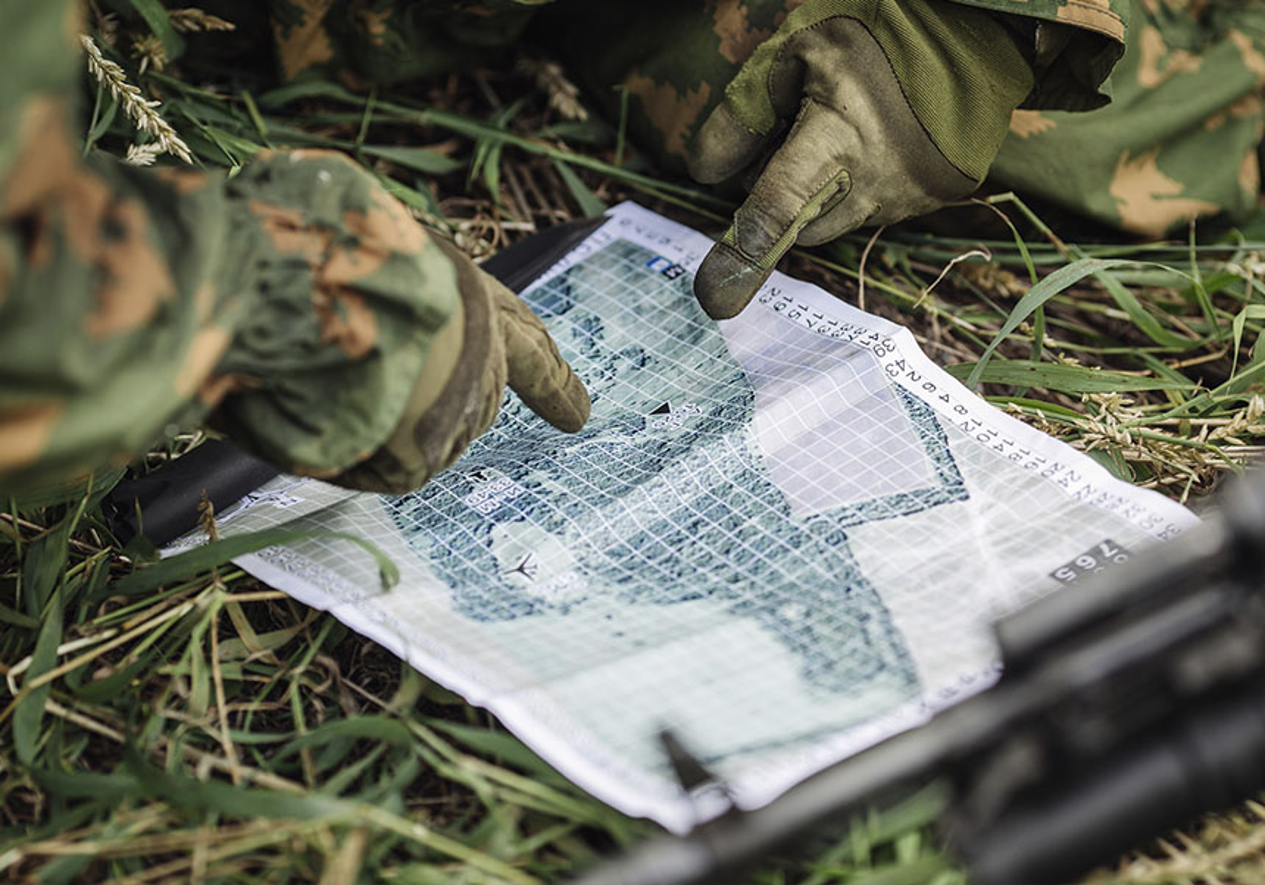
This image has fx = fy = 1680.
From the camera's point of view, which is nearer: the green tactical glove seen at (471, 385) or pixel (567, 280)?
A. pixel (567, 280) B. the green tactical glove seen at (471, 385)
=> B.
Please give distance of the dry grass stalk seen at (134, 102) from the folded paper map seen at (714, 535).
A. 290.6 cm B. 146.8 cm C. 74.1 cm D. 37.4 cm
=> D.
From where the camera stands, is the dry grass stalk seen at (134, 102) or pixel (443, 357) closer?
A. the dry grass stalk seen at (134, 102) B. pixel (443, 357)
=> B.
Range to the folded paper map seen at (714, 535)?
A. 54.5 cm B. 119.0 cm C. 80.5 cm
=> C.
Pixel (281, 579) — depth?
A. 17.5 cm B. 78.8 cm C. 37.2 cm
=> B.
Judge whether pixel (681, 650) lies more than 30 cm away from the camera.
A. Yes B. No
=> A.
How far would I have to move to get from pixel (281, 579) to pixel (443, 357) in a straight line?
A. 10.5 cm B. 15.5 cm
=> B.
